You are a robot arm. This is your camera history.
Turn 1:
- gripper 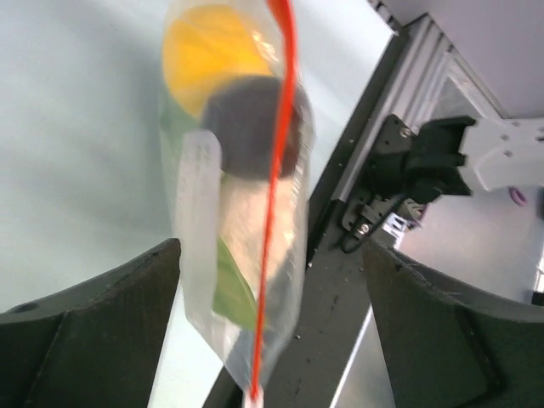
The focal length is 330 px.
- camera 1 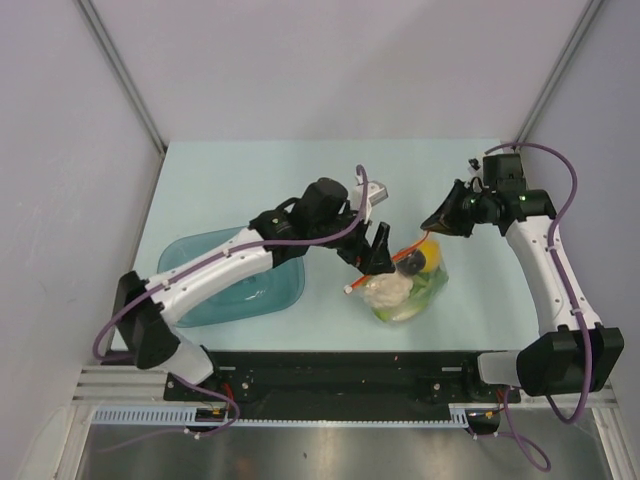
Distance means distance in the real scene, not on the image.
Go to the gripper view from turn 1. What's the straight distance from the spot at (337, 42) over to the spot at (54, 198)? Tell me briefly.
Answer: Around 16.0in.
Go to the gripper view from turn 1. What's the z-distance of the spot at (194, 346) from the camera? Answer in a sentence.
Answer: It's about 14.1in away.
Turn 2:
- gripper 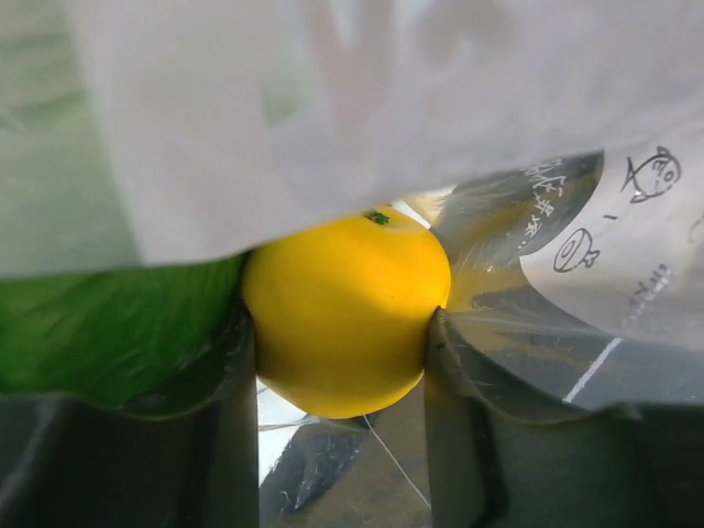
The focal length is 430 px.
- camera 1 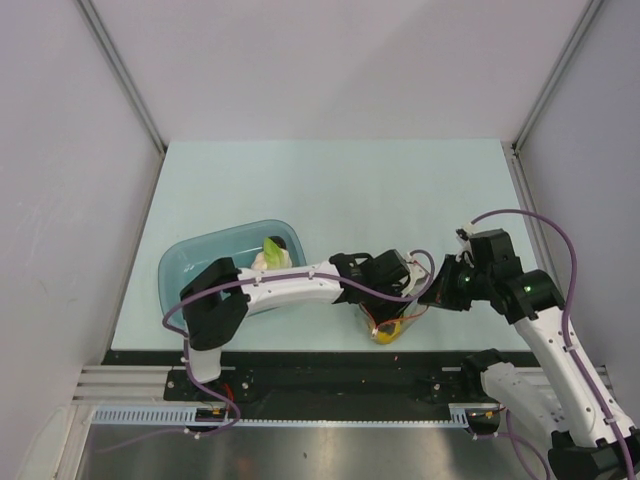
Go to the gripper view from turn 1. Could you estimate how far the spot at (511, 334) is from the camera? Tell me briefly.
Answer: Depth: 2.2in.
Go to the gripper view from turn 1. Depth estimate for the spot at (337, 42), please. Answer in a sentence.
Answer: It's roughly 18.5in from the lens.
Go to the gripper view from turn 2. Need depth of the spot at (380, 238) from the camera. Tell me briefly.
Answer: 4.6in or so.
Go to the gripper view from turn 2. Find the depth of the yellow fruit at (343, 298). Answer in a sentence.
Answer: The yellow fruit at (343, 298) sits about 4.4in away.
